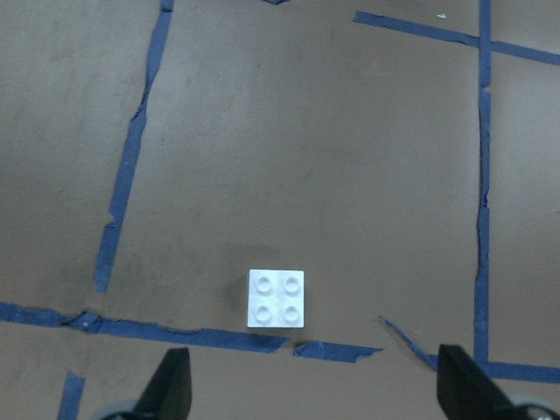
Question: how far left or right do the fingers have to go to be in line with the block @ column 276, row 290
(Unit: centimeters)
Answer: Approximately 1.5 cm left.

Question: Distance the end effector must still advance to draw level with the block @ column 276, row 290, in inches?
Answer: 2.8 in in the pointing direction.

